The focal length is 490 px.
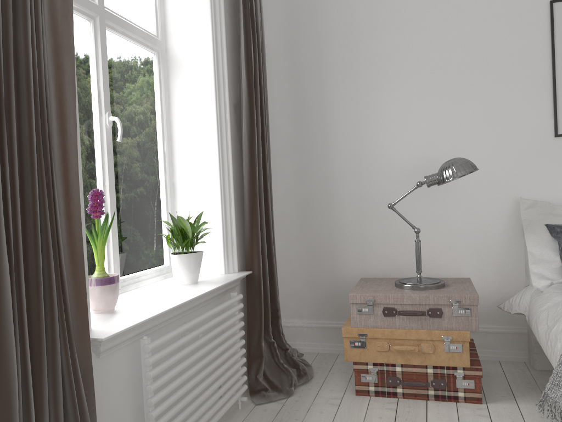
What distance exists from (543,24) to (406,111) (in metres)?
0.92

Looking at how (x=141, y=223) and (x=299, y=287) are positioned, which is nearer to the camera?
(x=141, y=223)

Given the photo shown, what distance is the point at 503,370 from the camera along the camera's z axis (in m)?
2.88

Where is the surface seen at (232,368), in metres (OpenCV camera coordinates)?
(-0.24, 0.77, 2.38)

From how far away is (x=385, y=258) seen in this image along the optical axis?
10.6 feet

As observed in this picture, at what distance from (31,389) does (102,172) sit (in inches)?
45.4

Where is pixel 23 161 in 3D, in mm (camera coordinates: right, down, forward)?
(-673, -130, 1272)

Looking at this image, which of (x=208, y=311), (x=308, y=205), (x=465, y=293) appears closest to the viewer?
(x=208, y=311)

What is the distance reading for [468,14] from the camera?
3.04 metres

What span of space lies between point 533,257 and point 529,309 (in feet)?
0.96

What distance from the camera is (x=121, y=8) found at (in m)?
2.40

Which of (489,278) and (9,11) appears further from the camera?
(489,278)

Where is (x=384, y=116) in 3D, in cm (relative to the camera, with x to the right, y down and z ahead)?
(68, -62, 321)

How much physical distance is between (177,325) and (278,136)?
5.67 feet

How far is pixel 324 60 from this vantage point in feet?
10.9

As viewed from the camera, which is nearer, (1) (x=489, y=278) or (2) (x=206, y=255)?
(2) (x=206, y=255)

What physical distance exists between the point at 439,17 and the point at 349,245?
62.0 inches

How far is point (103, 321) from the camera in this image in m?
1.71

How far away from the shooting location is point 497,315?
306cm

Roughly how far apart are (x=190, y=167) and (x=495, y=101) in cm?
191

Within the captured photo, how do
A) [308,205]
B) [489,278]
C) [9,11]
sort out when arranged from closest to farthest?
1. [9,11]
2. [489,278]
3. [308,205]

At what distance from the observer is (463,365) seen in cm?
245

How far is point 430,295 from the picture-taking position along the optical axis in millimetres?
2480
